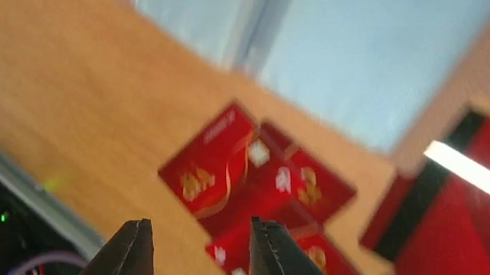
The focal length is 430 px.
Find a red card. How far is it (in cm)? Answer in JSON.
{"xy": [324, 194], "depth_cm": 19.4}
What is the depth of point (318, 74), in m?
0.162
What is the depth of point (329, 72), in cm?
15.9
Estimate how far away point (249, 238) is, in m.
0.236
